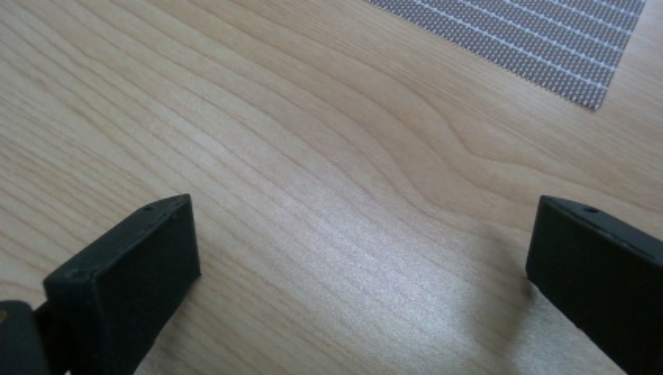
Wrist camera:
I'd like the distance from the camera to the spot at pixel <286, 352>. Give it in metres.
~0.088 metres
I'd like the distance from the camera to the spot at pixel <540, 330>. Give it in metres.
~0.092 metres
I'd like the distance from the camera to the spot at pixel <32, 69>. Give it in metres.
~0.125 metres
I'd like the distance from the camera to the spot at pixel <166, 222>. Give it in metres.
~0.070 metres
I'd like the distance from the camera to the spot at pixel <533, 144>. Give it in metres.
~0.118 metres
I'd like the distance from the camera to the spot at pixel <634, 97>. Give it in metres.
~0.129 metres
